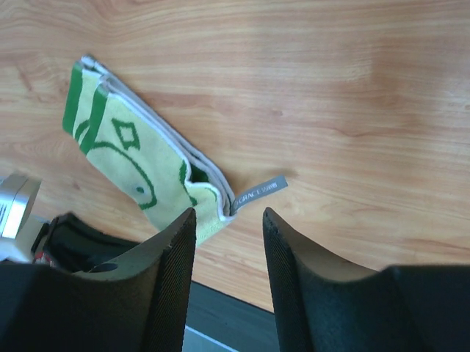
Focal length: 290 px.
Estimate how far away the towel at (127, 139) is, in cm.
32.5
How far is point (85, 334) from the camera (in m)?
0.042
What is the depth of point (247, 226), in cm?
31.2
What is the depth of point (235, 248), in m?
0.338
